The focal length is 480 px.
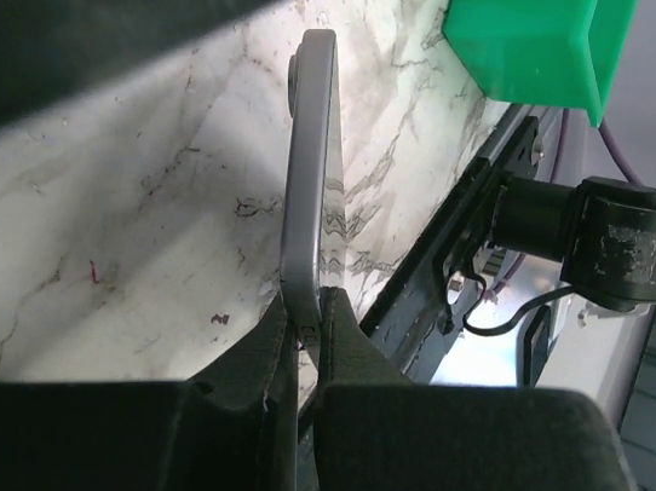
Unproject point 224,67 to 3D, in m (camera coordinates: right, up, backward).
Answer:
(-0.036, 0.063, -0.166)

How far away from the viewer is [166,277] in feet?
0.559

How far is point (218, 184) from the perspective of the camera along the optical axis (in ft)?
0.584

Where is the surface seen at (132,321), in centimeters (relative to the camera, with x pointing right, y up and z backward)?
(-6.7, -2.6, -16.4)

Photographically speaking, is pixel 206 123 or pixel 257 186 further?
pixel 257 186

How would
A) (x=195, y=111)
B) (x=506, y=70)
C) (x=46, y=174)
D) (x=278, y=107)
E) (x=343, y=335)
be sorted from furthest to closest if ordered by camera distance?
(x=506, y=70) → (x=278, y=107) → (x=195, y=111) → (x=46, y=174) → (x=343, y=335)

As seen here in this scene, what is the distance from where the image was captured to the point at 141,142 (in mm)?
149

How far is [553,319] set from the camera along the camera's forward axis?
77.7 cm

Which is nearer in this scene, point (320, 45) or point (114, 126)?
point (320, 45)

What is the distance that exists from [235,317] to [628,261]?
0.270 meters

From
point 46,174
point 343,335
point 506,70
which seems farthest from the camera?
point 506,70

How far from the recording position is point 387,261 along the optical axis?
0.298 metres

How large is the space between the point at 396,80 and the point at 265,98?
0.315 ft

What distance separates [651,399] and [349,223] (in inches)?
97.17

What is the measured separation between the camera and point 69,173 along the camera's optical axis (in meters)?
0.135

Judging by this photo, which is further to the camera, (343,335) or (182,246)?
(182,246)

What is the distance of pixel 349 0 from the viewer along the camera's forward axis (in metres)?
0.207

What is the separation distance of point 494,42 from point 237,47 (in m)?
0.162

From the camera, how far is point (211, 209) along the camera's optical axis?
0.178 m

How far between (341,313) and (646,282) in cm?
29.3

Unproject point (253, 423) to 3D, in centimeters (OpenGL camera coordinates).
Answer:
(-0.7, -1.7, -4.5)

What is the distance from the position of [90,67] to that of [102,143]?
0.84 inches

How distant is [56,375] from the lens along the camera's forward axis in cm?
14.8
